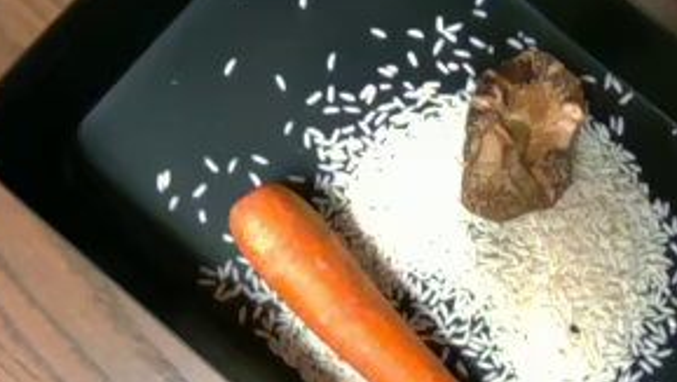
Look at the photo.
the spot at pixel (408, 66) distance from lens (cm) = 29.8
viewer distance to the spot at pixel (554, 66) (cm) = 27.3
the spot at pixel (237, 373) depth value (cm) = 28.4
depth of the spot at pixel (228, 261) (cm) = 29.7
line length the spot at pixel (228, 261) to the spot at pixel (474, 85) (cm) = 11.5
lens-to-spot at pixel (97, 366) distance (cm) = 30.2
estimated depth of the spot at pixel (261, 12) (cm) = 31.0
